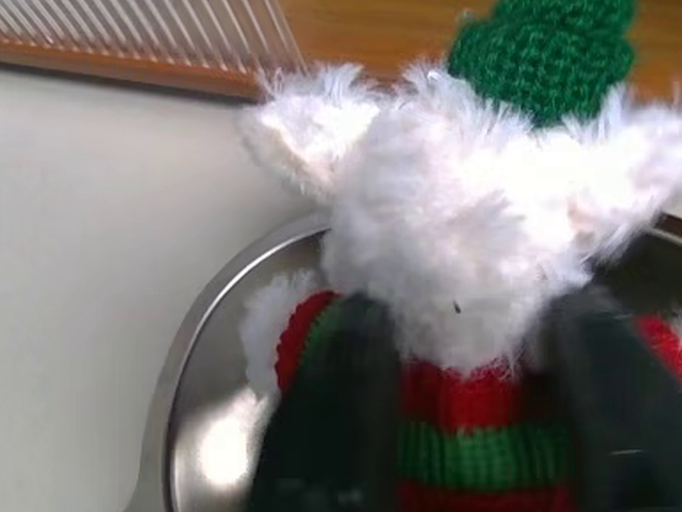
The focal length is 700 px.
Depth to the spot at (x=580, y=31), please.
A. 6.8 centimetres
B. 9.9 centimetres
B
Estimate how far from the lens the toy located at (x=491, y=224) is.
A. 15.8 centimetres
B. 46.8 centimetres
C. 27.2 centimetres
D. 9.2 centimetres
D
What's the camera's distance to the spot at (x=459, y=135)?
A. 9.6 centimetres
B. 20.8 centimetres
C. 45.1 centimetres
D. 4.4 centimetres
A
